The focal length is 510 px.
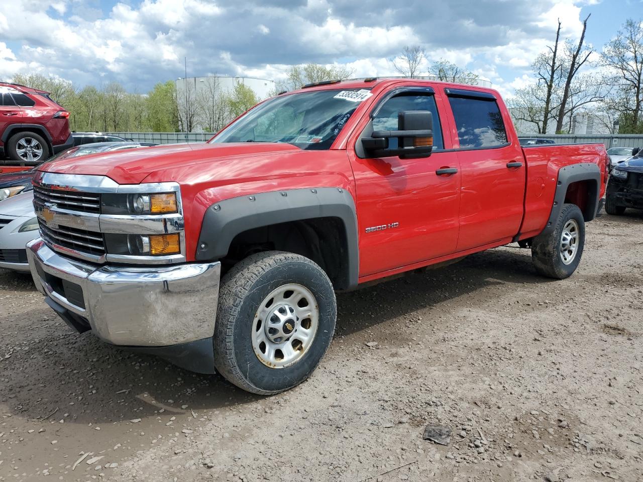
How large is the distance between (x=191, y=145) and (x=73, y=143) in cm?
995

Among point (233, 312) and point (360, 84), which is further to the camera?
point (360, 84)

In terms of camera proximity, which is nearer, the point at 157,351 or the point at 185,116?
the point at 157,351

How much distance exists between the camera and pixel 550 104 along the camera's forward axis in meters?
39.8

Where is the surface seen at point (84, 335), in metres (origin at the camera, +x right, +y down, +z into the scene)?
(-1.97, 0.78, 4.24)

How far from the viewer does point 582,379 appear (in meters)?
3.39

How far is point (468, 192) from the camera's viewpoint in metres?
4.24

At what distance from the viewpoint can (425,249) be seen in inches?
159

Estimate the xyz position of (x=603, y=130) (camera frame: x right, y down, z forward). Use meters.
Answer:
(24.80, -9.74, 44.91)

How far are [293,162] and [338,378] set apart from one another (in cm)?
147

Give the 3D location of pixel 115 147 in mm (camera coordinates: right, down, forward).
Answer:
(-3141, -1420, 7781)

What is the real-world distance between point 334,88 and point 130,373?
2.65 m

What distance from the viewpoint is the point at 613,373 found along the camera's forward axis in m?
3.48

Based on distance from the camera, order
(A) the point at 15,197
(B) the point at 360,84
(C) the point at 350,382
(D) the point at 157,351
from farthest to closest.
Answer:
1. (A) the point at 15,197
2. (B) the point at 360,84
3. (C) the point at 350,382
4. (D) the point at 157,351

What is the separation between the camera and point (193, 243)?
271 cm

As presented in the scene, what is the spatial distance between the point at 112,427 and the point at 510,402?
7.70 ft

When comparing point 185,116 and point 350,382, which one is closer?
point 350,382

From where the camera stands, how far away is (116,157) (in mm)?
3064

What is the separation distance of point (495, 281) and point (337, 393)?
320cm

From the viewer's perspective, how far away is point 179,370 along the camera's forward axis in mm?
3590

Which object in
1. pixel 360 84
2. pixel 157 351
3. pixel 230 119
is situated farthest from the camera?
pixel 230 119

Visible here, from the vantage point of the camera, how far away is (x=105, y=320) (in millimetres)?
2666

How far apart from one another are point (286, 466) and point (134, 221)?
145 cm
